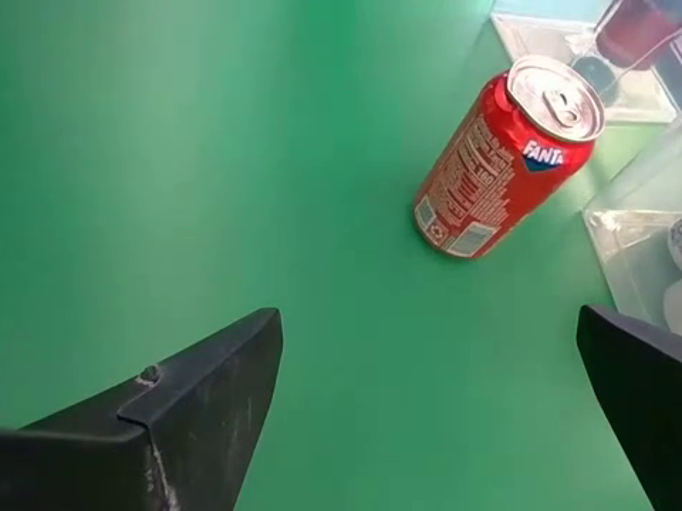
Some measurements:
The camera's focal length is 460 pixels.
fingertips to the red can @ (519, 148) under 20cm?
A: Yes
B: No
A
